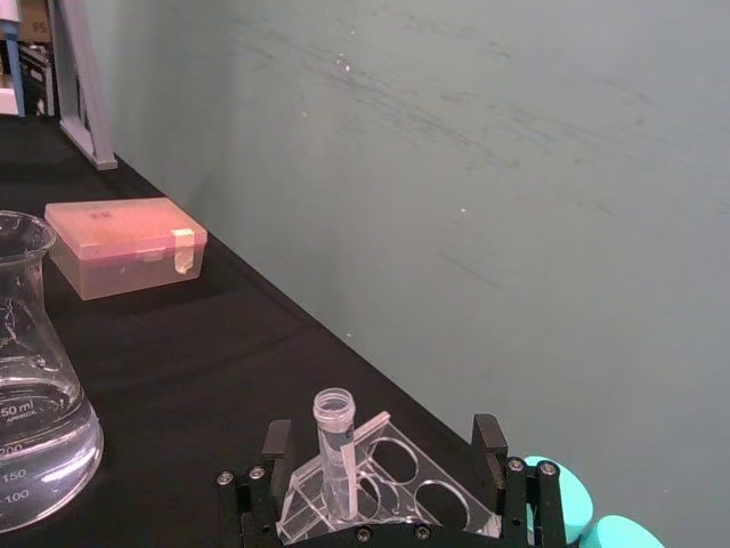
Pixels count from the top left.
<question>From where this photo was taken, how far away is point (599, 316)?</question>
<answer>0.623 meters, roughly.</answer>
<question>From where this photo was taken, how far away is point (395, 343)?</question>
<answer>0.872 meters, roughly.</answer>
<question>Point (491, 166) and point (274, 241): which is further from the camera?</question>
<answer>Point (274, 241), by depth.</answer>
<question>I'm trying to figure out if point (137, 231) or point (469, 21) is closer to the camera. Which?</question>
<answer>That would be point (137, 231).</answer>
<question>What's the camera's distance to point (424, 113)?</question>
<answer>Around 0.725 meters.</answer>
